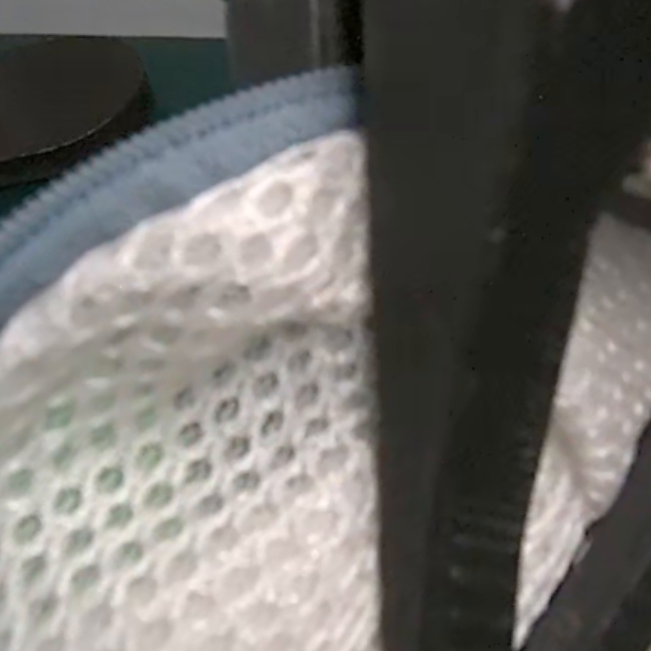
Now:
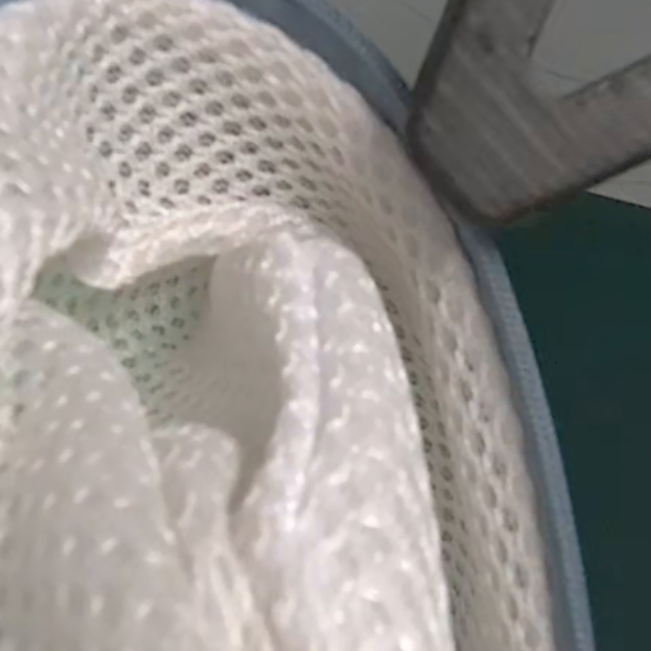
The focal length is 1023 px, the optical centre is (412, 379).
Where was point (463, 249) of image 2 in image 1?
moved
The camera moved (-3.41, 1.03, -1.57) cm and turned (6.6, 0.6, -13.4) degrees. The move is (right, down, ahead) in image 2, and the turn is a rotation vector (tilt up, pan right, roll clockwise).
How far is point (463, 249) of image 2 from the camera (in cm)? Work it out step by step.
Same point in image 1: it moved, so can't triangulate
Estimated depth ≈ 12.1 cm
